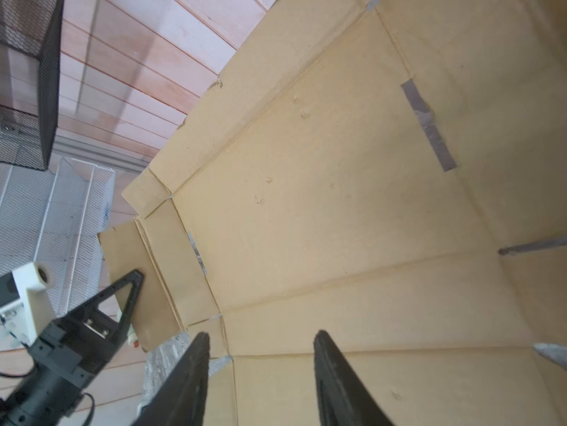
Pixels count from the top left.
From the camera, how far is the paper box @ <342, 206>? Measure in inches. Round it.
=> approx. 8 inches
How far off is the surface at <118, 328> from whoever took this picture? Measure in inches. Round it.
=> approx. 10 inches
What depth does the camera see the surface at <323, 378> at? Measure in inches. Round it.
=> approx. 3 inches
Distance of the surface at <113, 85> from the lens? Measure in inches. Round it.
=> approx. 17 inches
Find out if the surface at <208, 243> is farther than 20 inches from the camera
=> no
